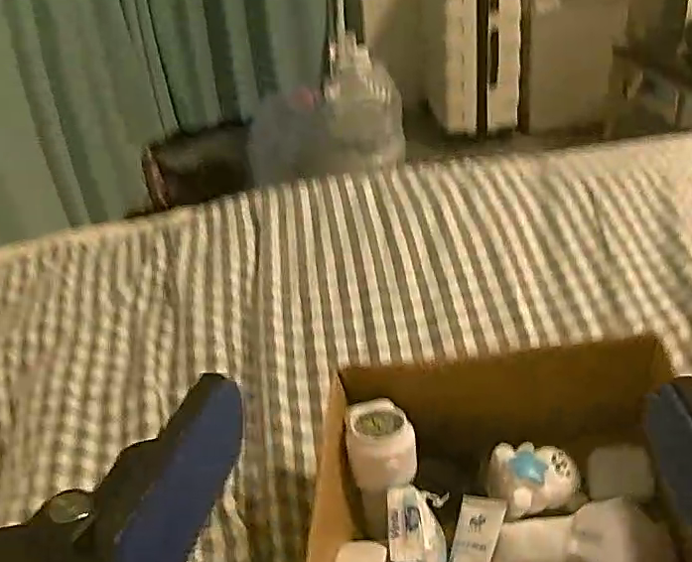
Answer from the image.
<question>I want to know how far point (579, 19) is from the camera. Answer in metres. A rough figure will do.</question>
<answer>1.79 metres</answer>
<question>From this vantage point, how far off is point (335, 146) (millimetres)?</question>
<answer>1706 millimetres</answer>
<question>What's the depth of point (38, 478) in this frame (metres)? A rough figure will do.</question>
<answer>0.40 metres</answer>
